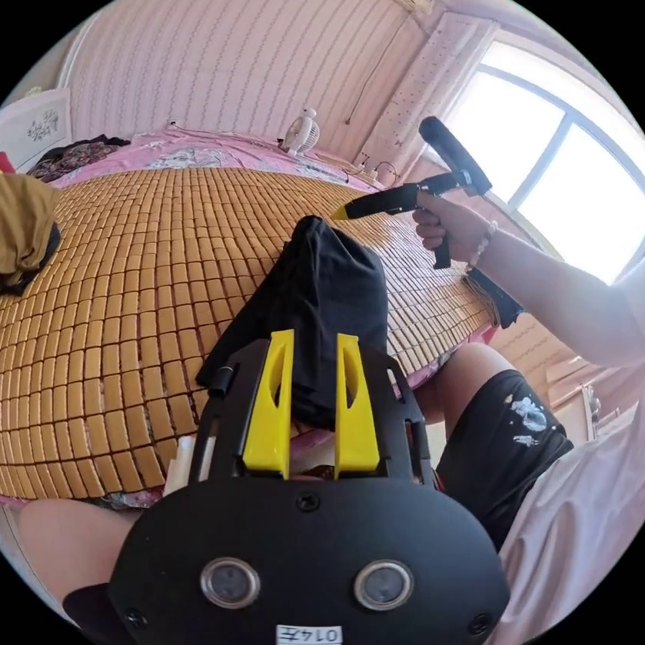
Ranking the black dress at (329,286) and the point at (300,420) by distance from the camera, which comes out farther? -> black dress at (329,286)
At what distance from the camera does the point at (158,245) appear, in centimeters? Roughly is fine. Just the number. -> 26
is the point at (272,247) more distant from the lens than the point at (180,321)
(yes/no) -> Yes.
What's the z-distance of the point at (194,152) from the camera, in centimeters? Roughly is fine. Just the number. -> 61
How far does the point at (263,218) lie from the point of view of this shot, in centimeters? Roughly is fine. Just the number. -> 41
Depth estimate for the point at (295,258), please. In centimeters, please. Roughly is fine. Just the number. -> 27
